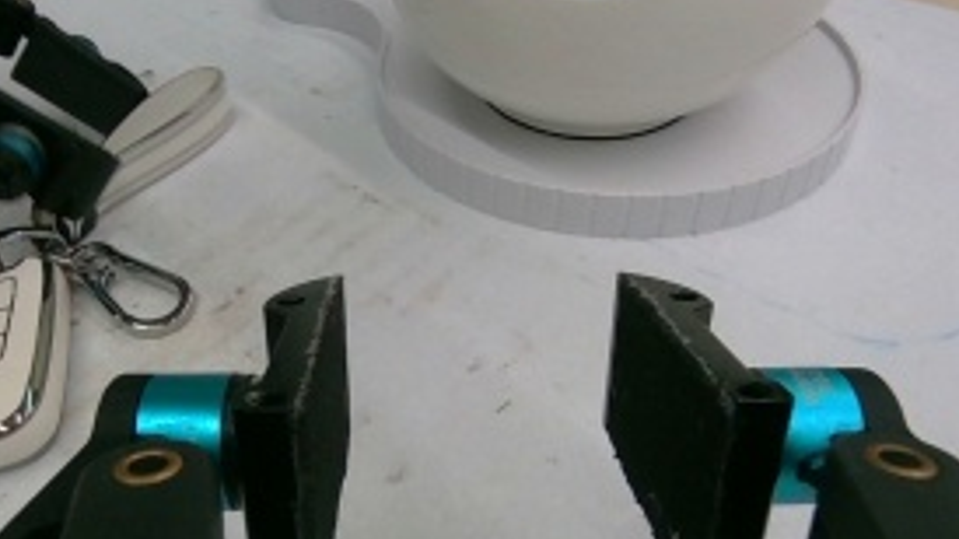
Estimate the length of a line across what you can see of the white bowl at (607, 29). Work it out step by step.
Real span ≈ 9.8 cm
Edges: (425, 50), (782, 50)
Apparent span = 782 - 425 = 357 px
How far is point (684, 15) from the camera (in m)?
0.182
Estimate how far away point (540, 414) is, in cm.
18.6
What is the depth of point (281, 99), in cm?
29.0
